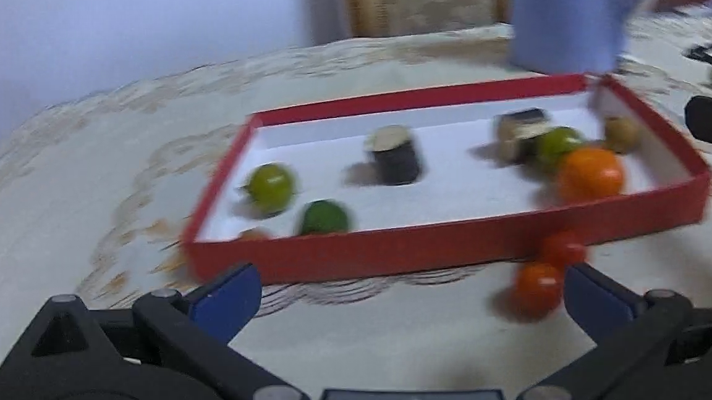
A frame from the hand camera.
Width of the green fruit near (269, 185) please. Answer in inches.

1.3 inches

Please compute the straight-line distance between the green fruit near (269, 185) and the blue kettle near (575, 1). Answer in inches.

14.6 inches

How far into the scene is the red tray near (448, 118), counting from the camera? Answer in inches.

15.5 inches

